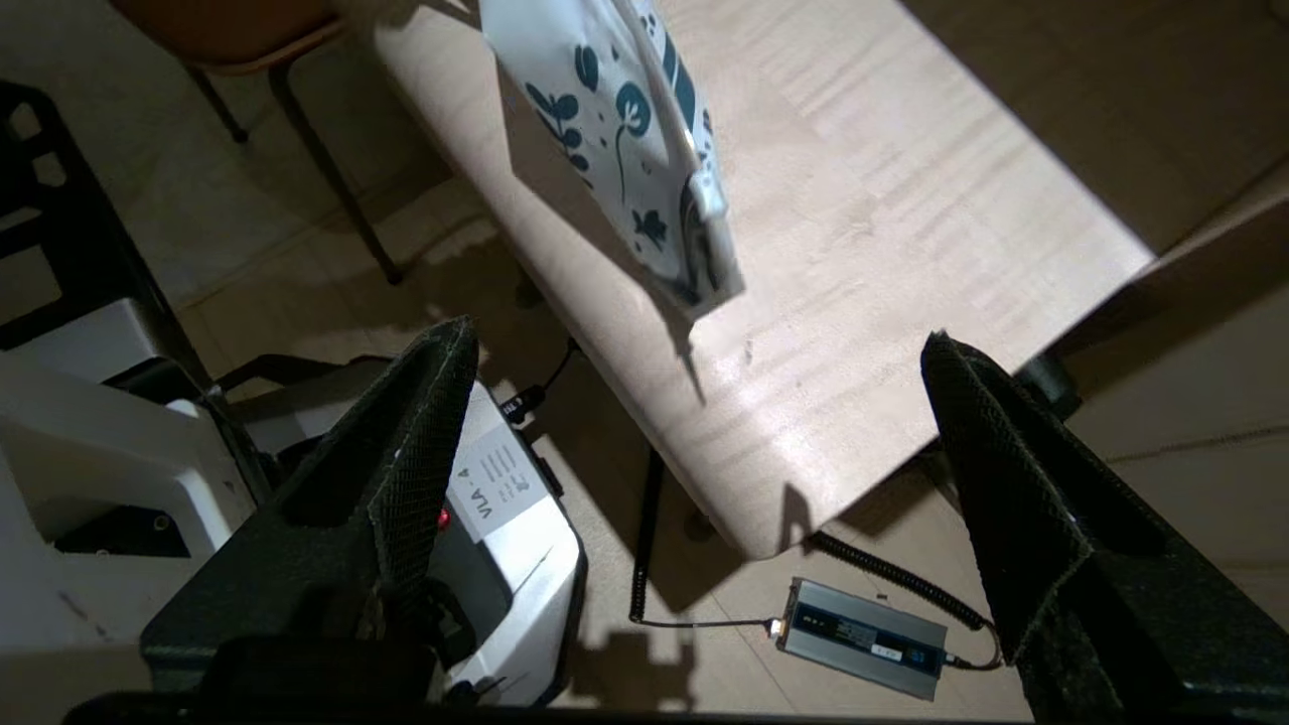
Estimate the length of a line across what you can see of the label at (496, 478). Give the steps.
Real size ≈ 9.9 cm
Opposite edges: (452, 506), (527, 459)
Size in the image = √((527 − 452)² + (506 − 459)²) = 89 px
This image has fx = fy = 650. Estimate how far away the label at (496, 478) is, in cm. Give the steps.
Distance from the camera = focal length × real size ÷ size in the image = 650 × 9.9 ÷ 89 = 72.3 cm
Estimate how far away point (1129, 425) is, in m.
0.61
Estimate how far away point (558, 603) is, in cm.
71.3
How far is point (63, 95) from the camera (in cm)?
118.9
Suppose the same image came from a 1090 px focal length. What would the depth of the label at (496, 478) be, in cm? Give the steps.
Distance from the camera = focal length × real size ÷ size in the image = 1090 × 9.9 ÷ 89 = 121.2 cm
